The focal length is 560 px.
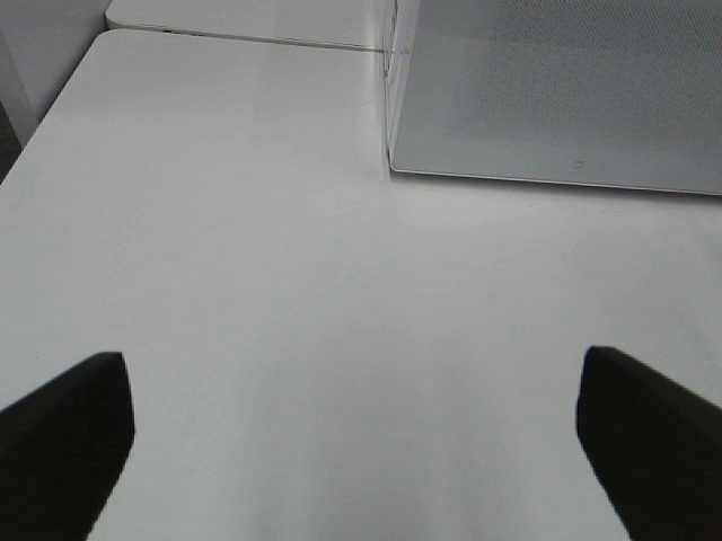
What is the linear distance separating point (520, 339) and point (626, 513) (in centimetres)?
32.6

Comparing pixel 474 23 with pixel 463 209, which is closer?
pixel 474 23

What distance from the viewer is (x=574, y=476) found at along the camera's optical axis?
0.358m

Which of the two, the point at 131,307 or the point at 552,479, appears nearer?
the point at 552,479

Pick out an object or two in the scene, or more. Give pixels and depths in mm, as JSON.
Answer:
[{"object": "table", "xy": [282, 282], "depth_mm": 450}]

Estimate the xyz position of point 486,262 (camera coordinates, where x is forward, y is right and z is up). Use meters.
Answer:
(0.476, 0.109, -0.014)

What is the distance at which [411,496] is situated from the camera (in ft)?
1.125

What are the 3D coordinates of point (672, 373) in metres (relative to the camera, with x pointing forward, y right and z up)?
(0.413, 0.230, -0.094)

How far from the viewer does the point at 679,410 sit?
9.1 centimetres

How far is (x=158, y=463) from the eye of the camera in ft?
1.136

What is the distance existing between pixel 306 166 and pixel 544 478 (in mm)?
345

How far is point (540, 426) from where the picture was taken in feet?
1.242

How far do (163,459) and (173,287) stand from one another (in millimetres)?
137

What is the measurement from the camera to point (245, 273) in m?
0.454

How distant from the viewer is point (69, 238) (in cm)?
46.8

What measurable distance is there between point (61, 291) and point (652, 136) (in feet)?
1.658

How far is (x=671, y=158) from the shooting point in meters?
0.508

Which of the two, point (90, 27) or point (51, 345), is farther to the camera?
point (90, 27)
